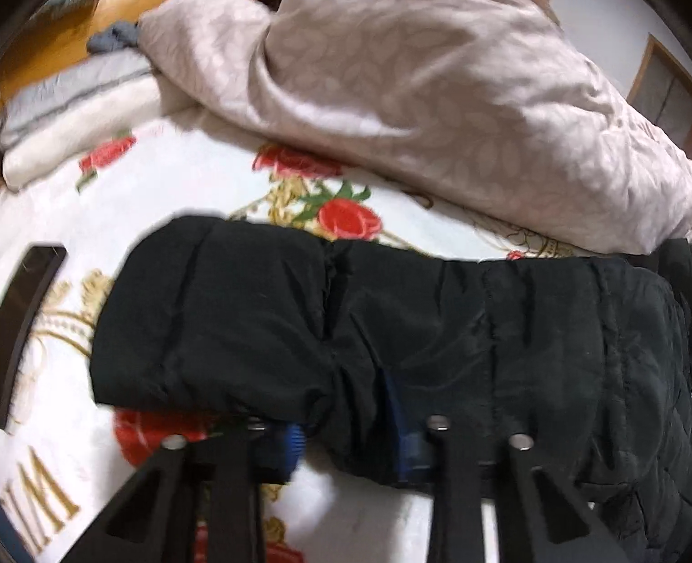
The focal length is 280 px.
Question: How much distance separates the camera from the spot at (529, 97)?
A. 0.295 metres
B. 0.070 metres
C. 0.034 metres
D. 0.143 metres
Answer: D

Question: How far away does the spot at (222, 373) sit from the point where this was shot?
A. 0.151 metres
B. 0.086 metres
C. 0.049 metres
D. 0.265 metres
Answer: B

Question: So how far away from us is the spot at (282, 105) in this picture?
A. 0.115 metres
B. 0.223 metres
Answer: B

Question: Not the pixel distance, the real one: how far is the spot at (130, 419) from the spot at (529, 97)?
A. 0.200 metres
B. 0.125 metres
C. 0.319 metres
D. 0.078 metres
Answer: C

